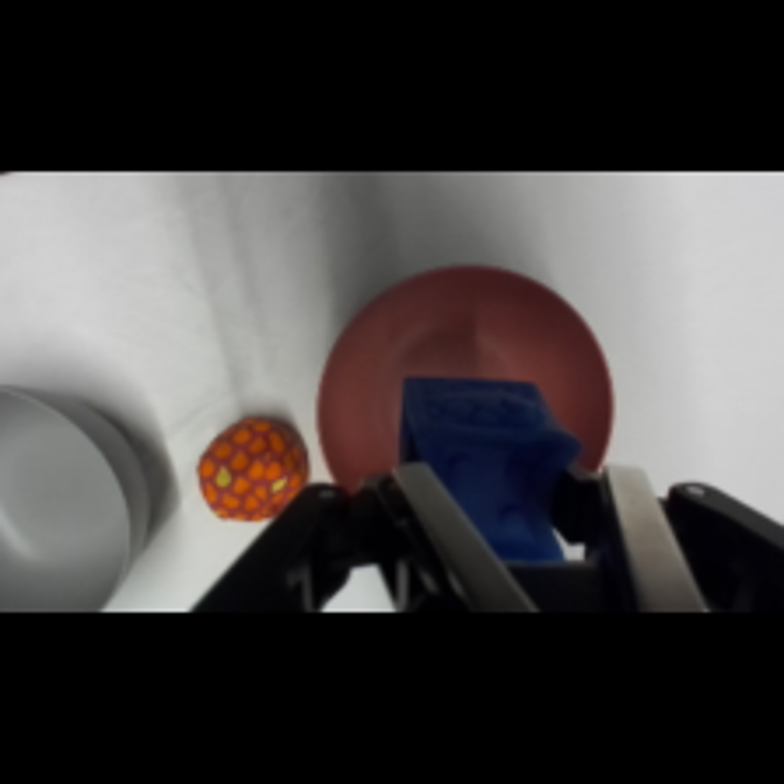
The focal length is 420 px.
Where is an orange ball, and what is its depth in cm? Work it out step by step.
Pixel: (253, 467)
Opposite edges: (201, 469), (306, 469)
Apparent size = 306 - 201 = 105 px
Physical size ~ 6.5 cm
Distance from the camera = focal length * physical size / apparent size = 420 * 6.5 / 105 = 26.0 cm
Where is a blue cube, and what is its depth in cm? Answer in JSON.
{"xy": [484, 467], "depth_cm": 13.3}
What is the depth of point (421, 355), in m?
0.298
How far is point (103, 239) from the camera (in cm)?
29.0
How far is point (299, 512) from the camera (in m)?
0.101
